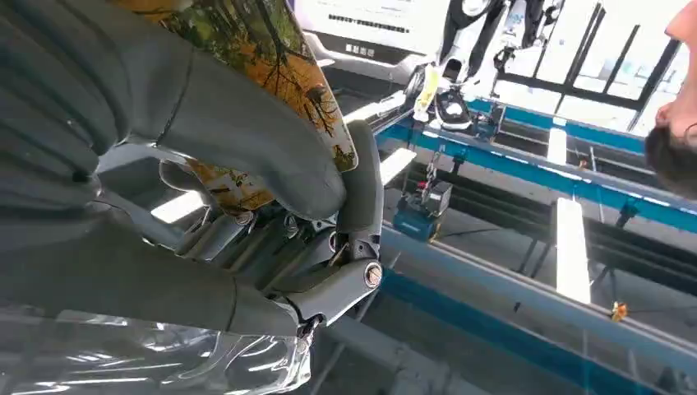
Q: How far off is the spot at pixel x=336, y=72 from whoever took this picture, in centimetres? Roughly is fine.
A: The spot at pixel x=336, y=72 sits about 620 centimetres away.
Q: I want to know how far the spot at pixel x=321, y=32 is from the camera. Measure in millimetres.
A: About 6115 millimetres from the camera.
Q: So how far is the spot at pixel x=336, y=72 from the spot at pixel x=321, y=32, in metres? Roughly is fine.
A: Estimated: 0.71 metres.
